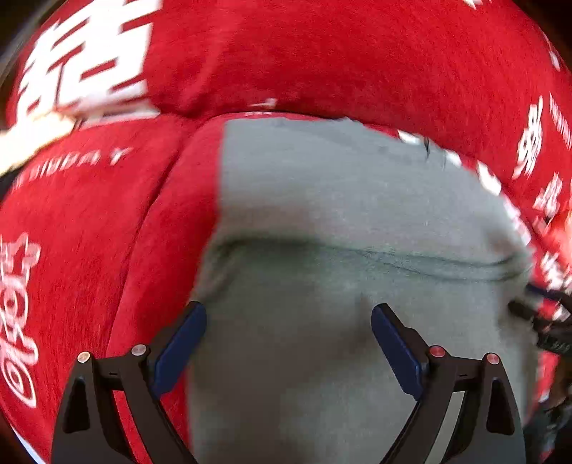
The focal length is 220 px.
<question>distance from the grey garment at (x=340, y=200) to the spot at pixel (x=188, y=113)? I need it in centimeters.</question>
<answer>26.4</answer>
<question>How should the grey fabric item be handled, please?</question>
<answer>Please grip it gently by an edge and lift it slowly so that it doesn't bunch up or lose its fold.</answer>
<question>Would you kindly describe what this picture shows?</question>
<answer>A partly folded grey cloth item lies on red fabric with white designs, with dark gripper fingers visible along the bottom and right edges.</answer>
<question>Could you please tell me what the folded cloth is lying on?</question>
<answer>It is lying on a red fabric with white patterns.</answer>
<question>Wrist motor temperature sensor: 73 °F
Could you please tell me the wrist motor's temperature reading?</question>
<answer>The wrist motor's temperature reading is 73 °F.</answer>
